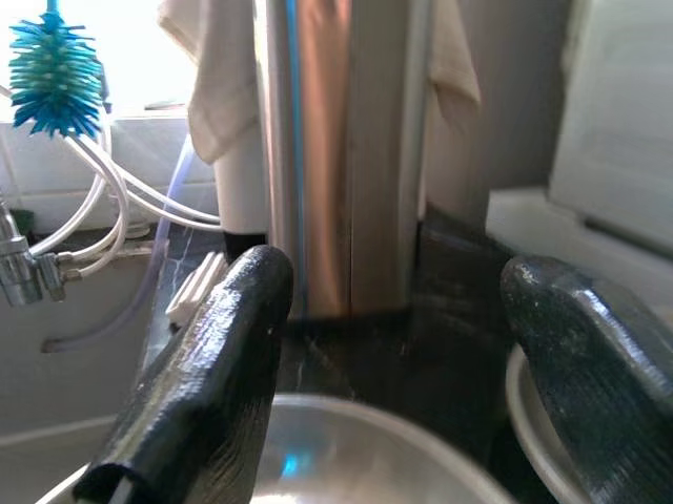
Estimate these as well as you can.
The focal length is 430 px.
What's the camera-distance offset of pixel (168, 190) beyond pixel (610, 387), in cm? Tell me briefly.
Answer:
I'd say 38.9 cm.
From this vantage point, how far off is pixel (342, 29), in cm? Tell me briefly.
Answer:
Roughly 24.1 cm from the viewpoint.
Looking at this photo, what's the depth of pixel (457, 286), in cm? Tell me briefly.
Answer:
Somewhere near 38.7 cm.
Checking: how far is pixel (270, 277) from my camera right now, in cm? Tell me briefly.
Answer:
Depth: 8.3 cm.
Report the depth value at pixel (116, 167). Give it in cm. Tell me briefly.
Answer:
Roughly 35.9 cm.
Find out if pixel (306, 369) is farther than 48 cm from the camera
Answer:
No
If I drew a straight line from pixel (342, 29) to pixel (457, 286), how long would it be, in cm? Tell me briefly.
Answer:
About 24.4 cm, straight-line.
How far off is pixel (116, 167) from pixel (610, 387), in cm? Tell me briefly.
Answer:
Somewhere around 38.7 cm.
